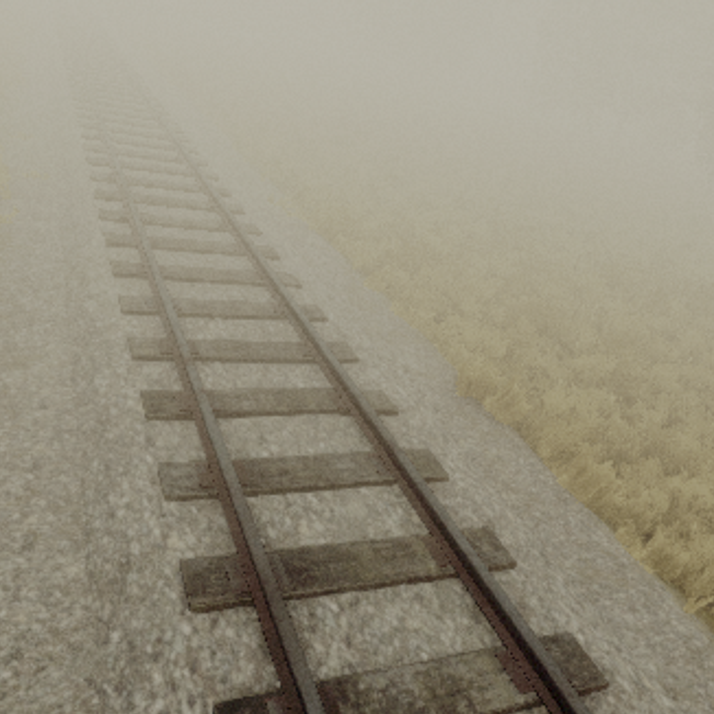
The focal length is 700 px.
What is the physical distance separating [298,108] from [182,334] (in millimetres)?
27701

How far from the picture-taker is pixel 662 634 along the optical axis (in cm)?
505

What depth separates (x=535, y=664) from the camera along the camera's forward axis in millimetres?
4216

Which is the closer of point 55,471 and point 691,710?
point 691,710

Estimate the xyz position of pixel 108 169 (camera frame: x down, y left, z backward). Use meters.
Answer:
(-3.45, 4.71, -14.67)

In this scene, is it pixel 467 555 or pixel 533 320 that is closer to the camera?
pixel 467 555

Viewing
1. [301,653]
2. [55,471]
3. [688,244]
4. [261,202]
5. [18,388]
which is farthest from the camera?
[688,244]

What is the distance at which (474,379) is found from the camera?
8395 mm

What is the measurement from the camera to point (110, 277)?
375 inches

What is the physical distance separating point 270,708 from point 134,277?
6.99 metres

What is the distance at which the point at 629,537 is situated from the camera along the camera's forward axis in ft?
20.8

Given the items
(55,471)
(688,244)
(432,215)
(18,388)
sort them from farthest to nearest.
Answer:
1. (688,244)
2. (432,215)
3. (18,388)
4. (55,471)

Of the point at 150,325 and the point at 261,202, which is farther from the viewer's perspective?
the point at 261,202

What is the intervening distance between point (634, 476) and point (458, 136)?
29.1m

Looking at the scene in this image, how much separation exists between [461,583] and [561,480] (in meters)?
2.40

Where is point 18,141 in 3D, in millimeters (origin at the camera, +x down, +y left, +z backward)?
(-4310, 6969, -16143)

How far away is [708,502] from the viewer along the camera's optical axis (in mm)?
7103

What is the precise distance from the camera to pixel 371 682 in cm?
400

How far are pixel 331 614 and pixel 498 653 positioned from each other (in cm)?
115

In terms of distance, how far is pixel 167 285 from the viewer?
9.60 metres

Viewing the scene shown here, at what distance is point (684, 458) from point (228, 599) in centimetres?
607
